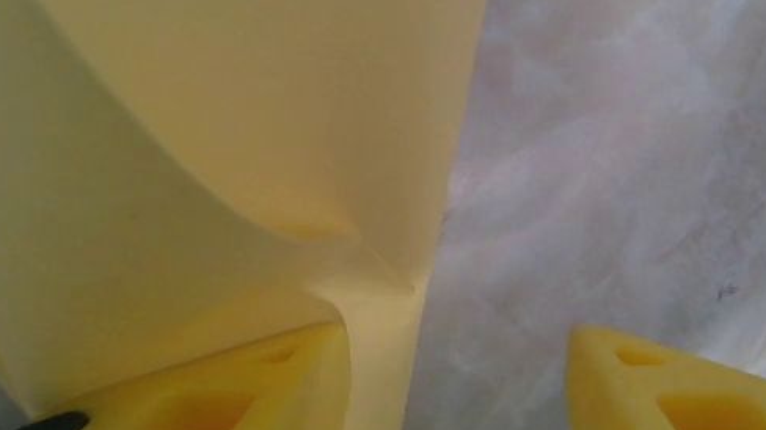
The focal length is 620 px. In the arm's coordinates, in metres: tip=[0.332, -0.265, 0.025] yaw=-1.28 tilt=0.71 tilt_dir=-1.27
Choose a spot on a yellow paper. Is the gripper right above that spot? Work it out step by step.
Yellow paper: pixel (225, 3)
Going straight down, the gripper lands at: (416, 318)
Error right in the picture ≈ -0.023 m
Error up in the picture ≈ 0.056 m
Picture right, in the arm's axes = (cos(yaw), sin(yaw)) = (cos(-1.28), sin(-1.28)) = (0.287, -0.958)
Picture up, in the arm's axes = (-sin(yaw), cos(yaw)) = (0.958, 0.287)
Move = error right * picture right + error up * picture up = -0.023 * (0.287, -0.958) + 0.056 * (0.958, 0.287) = (0.047, 0.038) m
New position = tip + move = (0.332, -0.265) + (0.047, 0.038) = (0.379, -0.227) m
Distance to move = sqrt(0.047^2 + 0.038^2) = 0.060 m
Lined up (within 0.02 m)? 0.060 >= 0.02, so no
